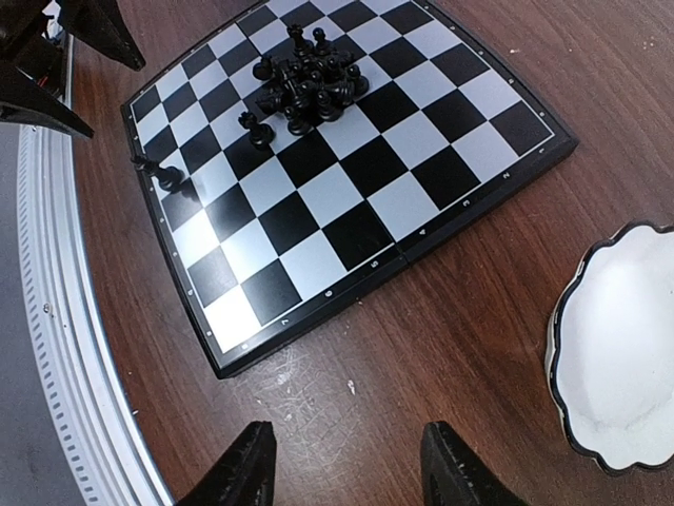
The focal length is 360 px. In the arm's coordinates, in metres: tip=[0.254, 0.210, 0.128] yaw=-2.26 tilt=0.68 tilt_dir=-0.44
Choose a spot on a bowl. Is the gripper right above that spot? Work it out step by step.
Bowl: pixel (621, 348)
Where the gripper would land: (386, 386)
Offset right in the image ≈ 0.152 m
Offset up in the image ≈ 0.010 m
Image right, in the arm's axes = (cos(yaw), sin(yaw)) = (cos(-2.26), sin(-2.26)) = (-0.636, -0.772)
Image up, in the arm's axes = (-sin(yaw), cos(yaw)) = (0.772, -0.636)
Move = offset right × image right + offset up × image up = 0.152 × (-0.636, -0.772) + 0.010 × (0.772, -0.636) = (-0.089, -0.124) m
New position = tip + move = (0.254, 0.210) + (-0.089, -0.124) = (0.165, 0.086) m
Length of the move = √((-0.089)² + (-0.124)²) = 0.153 m
Lined up (within 0.02 m)? 0.153 ≥ 0.02, so no
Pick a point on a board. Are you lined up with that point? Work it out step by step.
Board: pixel (400, 200)
Where the gripper would land: (386, 386)
Offset right in the image ≈ 0.015 m
Offset up in the image ≈ 0.109 m
Image right, in the arm's axes = (cos(yaw), sin(yaw)) = (cos(-2.26), sin(-2.26)) = (-0.636, -0.772)
Image up, in the arm's axes = (-sin(yaw), cos(yaw)) = (0.772, -0.636)
Move = offset right × image right + offset up × image up = 0.015 × (-0.636, -0.772) + 0.109 × (0.772, -0.636) = (0.075, -0.081) m
New position = tip + move = (0.254, 0.210) + (0.075, -0.081) = (0.329, 0.129) m
Length of the move = √(0.075² + (-0.081)²) = 0.110 m
Lined up (within 0.02 m)? 0.110 ≥ 0.02, so no
